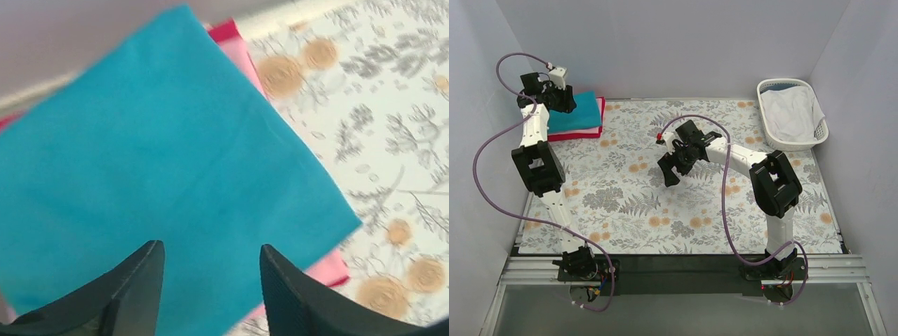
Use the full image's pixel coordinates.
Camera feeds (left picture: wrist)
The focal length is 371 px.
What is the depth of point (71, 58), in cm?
30.9
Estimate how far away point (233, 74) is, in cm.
25.9
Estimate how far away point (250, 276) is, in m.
0.239
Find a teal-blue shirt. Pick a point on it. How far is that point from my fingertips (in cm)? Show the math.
Where the fingertips would meet: at (208, 250), depth ≈ 14.9 cm
Teal-blue shirt: at (144, 183), depth ≈ 24.6 cm
Ahead = object depth − fingertip depth = 24.6 − 14.9 = 9.7 cm
Right of the fingertips ≈ -4.3 cm
Down from the fingertips ≈ -3.2 cm
Distance = √(ahead² + right² + down²) = √(9.7² + (-4.3)² + (-3.2)²) = 11.1 cm
